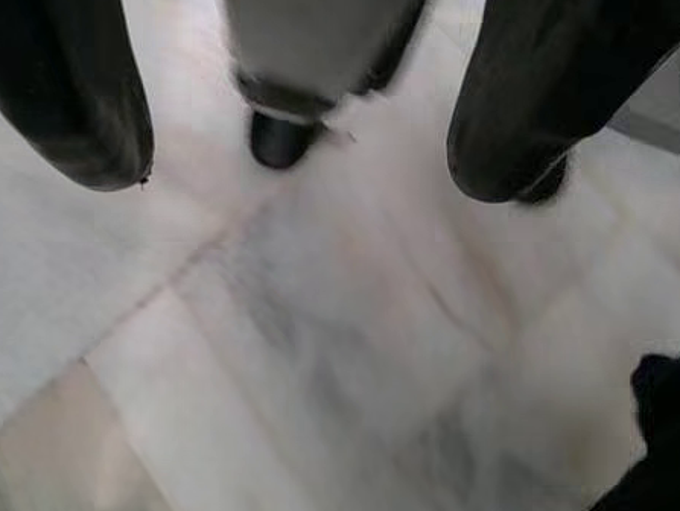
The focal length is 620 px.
Question: Estimate the distance between the camera and the spot at (574, 136). (Unit: mm) No need to be exact. Number only.
Answer: 78

Question: Tell me how far into the scene the spot at (38, 314) sits, measured from the camera. (Unit: mm) No need to be exact. Number only.
Answer: 553

Question: Work out how far the spot at (113, 510) is from the camera's viewpoint. (Unit: mm) No need to be exact. Number only.
Answer: 589

Question: I want to know how far the spot at (37, 387) is from the camera. (Unit: mm) No need to be exact. Number only.
Answer: 564

